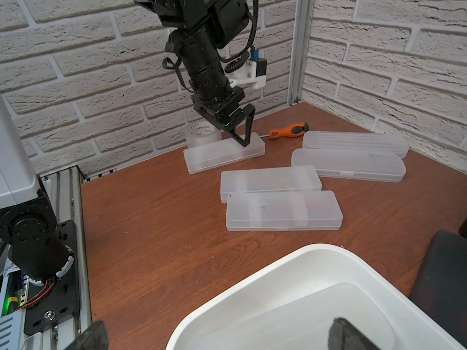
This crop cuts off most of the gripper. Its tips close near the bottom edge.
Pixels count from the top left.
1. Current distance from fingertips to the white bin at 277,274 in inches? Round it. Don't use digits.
eight inches
